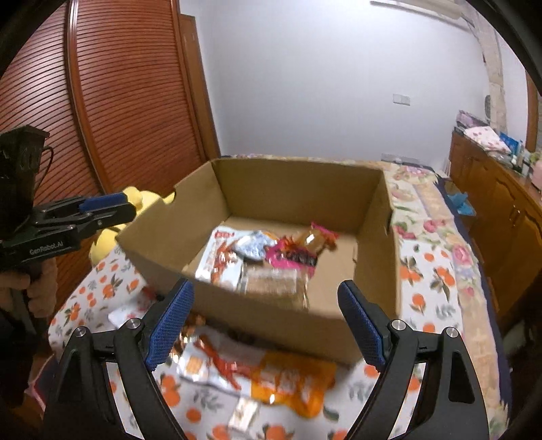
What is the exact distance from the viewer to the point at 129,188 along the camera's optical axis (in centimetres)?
67.1

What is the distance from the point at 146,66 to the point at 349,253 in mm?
1181

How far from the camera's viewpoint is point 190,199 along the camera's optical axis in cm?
33.5

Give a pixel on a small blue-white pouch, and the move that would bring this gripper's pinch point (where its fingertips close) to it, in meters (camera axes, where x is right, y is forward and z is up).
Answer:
[252, 245], offset (-0.021, 0.198, 0.003)

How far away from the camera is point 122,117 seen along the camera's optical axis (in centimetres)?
68.1

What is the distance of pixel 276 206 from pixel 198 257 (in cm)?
16.7

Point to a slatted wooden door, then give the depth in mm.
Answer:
[119, 102], 636 mm

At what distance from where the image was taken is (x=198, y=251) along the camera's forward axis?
0.360 meters

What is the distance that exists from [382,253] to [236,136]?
2.286m

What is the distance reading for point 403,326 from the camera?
0.065 metres

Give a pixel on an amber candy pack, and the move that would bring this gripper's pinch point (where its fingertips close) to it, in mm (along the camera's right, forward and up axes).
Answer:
(318, 239), offset (78, 175, 15)

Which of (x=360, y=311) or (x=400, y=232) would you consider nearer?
(x=360, y=311)

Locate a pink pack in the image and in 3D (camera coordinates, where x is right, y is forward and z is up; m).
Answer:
(291, 257), at (0.039, 0.306, -0.049)

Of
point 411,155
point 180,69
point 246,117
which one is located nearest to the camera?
point 180,69

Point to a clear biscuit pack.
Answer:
(273,283)

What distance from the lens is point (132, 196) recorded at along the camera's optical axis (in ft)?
2.108

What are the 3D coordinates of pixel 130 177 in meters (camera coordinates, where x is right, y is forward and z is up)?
(-0.628, 0.806, 0.221)

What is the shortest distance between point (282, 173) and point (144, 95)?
3.071 feet

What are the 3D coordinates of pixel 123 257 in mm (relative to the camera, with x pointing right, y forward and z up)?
(-308, 373, -71)

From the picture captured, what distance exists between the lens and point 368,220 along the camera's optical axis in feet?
0.931

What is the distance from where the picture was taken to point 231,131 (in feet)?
7.081

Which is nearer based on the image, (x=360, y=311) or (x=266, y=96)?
(x=360, y=311)

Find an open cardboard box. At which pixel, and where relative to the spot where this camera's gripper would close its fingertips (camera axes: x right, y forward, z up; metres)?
[298, 190], offset (0.054, 0.211, 0.094)
